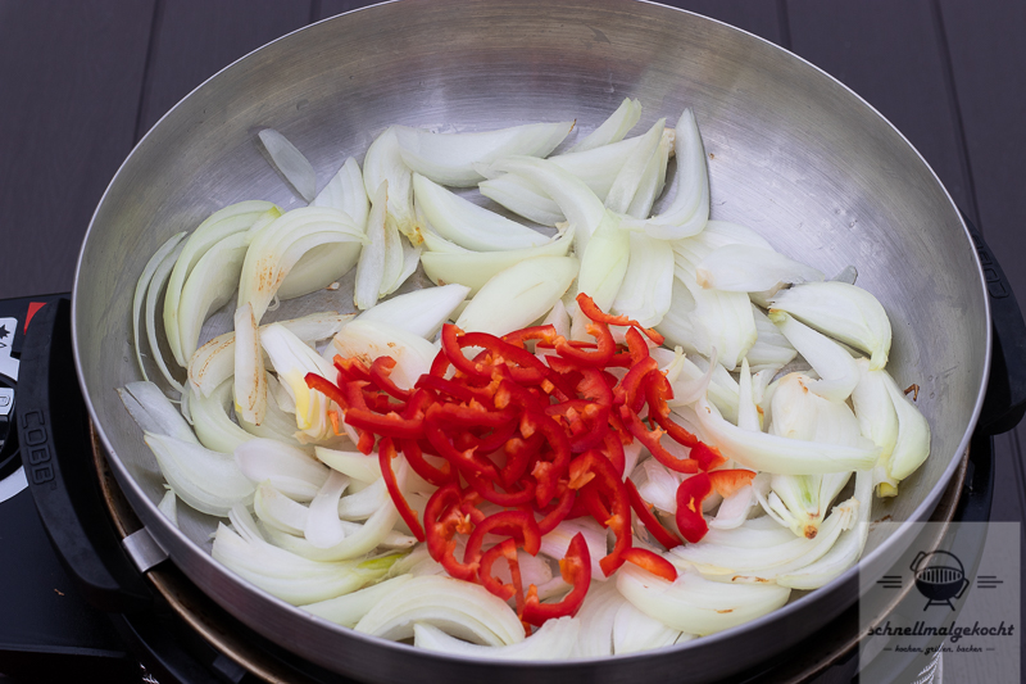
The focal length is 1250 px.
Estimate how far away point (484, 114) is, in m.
0.563
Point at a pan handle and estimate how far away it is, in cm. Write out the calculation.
Position in the image: (69, 467)
Edge pixels: (36, 313), (108, 611)
Apparent span = sqrt((108 - 36)^2 + (611 - 313)^2) = 307 px
Real span ≈ 10.1 cm
Distance from the camera = focal length * real span / apparent span = 1250 * 10.1 / 307 = 41.1 cm
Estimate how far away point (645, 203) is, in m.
0.525
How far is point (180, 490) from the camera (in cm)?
42.8
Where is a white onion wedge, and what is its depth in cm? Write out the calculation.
Position in the image: (781, 448)
Edge pixels: (702, 429), (870, 467)
Apparent span = sqrt((870 - 702)^2 + (467 - 429)^2) = 172 px
Real span ≈ 5.9 cm
Distance from the camera = focal length * real span / apparent span = 1250 * 5.9 / 172 = 42.9 cm
